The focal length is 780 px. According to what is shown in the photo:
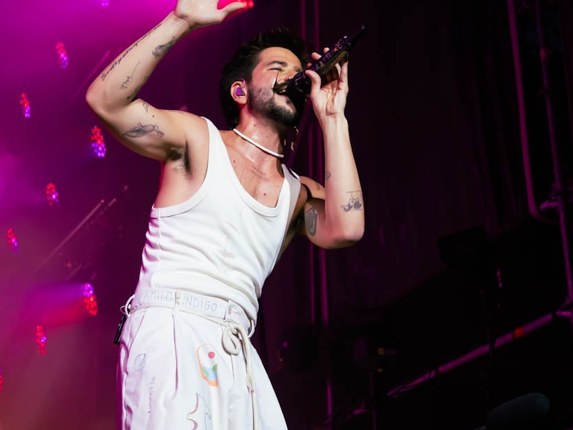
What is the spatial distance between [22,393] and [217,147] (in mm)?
6606

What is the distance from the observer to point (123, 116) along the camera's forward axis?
216cm

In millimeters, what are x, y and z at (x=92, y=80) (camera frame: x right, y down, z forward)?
(-1957, -1360, 7726)

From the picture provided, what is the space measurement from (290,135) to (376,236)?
1934 millimetres

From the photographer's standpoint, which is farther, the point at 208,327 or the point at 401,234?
the point at 401,234

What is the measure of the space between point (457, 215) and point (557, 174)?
2.16ft

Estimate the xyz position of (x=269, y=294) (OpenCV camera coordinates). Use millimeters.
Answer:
(-125, 564, 5534)

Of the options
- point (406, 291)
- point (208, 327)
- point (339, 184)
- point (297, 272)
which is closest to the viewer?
point (208, 327)

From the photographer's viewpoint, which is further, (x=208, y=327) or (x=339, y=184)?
(x=339, y=184)

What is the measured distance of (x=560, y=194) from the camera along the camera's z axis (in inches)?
137

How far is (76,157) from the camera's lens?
802 centimetres

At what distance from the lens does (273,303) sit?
5.49 m

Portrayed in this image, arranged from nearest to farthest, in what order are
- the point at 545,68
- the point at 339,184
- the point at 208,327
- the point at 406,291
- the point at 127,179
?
1. the point at 208,327
2. the point at 339,184
3. the point at 545,68
4. the point at 406,291
5. the point at 127,179

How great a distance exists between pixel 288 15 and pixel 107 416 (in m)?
4.05

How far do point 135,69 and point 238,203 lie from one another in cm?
48

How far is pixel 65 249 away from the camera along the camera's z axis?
8.17 m

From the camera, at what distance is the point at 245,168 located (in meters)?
2.47

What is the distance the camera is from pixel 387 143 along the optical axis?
4.54 meters

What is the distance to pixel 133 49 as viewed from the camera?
215 cm

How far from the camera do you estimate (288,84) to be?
2634 mm

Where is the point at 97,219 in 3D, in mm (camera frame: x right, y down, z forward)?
(-1895, 43, 7727)

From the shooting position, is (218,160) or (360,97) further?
(360,97)

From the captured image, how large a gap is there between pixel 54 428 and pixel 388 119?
5.20 m
